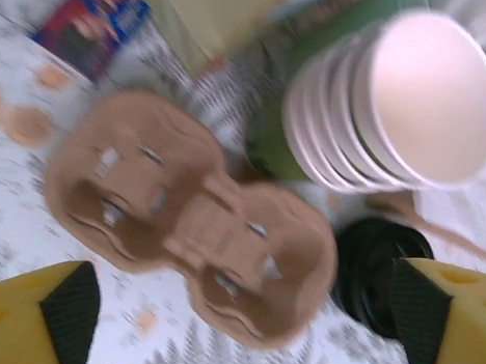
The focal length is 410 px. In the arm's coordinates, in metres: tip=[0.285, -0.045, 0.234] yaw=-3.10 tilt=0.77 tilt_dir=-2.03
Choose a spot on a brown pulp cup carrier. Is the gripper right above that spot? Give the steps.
Brown pulp cup carrier: pixel (140, 187)
Spot straight below the gripper: (122, 239)
Gap right in the image ≈ 0.017 m
Gap up in the image ≈ 0.035 m
Image right, in the arm's axes = (cos(yaw), sin(yaw)) = (cos(-3.10), sin(-3.10)) = (-0.999, -0.042)
Image up, in the arm's axes = (-sin(yaw), cos(yaw)) = (0.042, -0.999)
Move = gap right × image right + gap up × image up = 0.017 × (-0.999, -0.042) + 0.035 × (0.042, -0.999) = (-0.016, -0.036) m
Goal = tip + move = (0.285, -0.045) + (-0.016, -0.036) = (0.269, -0.081) m
Distance to move = √((-0.016)² + (-0.036)²) = 0.039 m
Lined up (within 0.02 m)? 0.039 ≥ 0.02, so no
